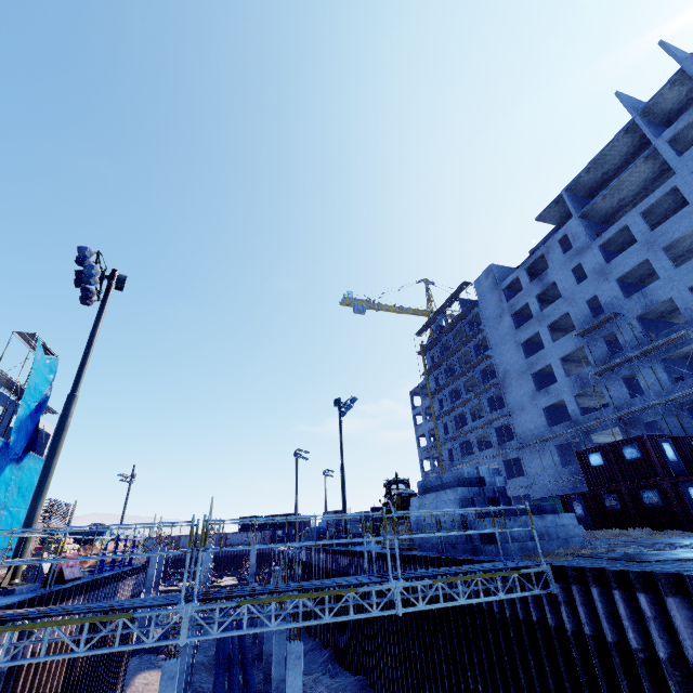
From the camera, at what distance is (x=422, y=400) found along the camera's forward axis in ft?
203

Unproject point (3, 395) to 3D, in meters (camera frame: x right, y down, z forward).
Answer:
(-26.24, 3.77, 26.53)

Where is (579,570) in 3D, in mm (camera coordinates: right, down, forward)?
(5235, 5016, 7773)

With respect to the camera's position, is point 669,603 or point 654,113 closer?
point 669,603

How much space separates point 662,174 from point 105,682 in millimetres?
51962

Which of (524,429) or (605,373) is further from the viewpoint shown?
(524,429)

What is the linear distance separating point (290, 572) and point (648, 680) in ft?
134

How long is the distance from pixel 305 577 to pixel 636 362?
33.7 m

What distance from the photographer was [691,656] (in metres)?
5.72

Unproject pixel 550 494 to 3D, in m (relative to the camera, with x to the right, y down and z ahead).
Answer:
(20.91, 15.14, 35.50)

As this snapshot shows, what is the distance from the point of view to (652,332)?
29906 mm

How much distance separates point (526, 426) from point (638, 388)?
1104cm

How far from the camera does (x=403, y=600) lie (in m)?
15.0

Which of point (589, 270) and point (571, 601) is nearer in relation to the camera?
point (571, 601)

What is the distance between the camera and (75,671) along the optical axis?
36.9 ft

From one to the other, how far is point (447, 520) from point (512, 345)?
33901mm

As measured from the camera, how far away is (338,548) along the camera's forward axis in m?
24.9

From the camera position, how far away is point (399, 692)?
48.0 feet

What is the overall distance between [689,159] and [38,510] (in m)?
43.8

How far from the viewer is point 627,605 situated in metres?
6.73

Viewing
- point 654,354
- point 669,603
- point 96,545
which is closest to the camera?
point 669,603

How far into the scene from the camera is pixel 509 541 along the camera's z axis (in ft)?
33.0

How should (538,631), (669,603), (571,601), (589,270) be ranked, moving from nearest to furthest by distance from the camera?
(669,603)
(571,601)
(538,631)
(589,270)
